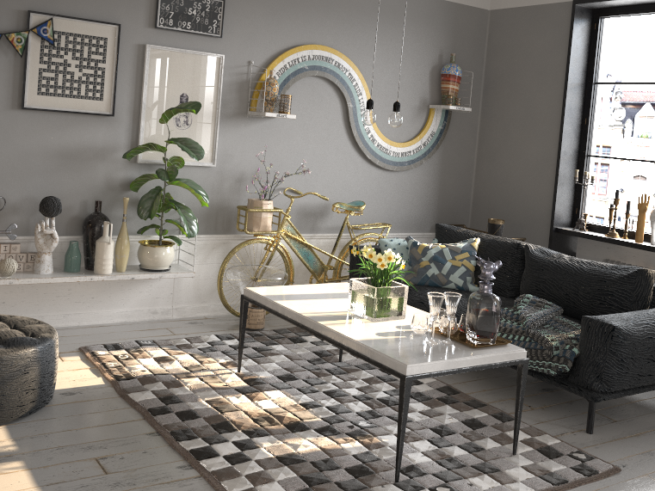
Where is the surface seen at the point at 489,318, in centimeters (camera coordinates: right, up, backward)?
(74, -33, -351)

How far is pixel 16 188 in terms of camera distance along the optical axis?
4.76 meters

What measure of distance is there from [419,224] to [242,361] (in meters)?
2.58

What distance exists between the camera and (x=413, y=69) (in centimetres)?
631

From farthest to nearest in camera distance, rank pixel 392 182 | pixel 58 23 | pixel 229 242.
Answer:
pixel 392 182
pixel 229 242
pixel 58 23

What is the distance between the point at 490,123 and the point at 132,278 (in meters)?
3.47

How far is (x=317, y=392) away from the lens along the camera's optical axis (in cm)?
420

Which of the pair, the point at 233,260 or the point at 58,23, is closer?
the point at 58,23

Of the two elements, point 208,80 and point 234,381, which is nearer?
point 234,381

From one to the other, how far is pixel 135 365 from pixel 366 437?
1456 mm

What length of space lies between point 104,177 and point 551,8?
380cm

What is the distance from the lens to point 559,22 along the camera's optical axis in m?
6.04

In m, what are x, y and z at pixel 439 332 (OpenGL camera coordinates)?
(0.53, -0.40, -3.64)

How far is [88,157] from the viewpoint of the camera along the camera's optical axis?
16.3ft

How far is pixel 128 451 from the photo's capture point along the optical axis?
3.34 metres

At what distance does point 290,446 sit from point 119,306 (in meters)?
2.24

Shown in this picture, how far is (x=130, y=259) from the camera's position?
17.2 ft

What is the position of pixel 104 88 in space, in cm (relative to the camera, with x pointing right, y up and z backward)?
(-146, 102, -491)

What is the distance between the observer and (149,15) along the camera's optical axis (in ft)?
16.4

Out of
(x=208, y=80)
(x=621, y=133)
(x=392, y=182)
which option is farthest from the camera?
(x=621, y=133)

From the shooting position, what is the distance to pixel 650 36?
38888 millimetres

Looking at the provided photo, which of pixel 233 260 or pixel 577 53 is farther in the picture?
pixel 577 53

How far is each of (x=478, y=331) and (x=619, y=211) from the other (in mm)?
40400
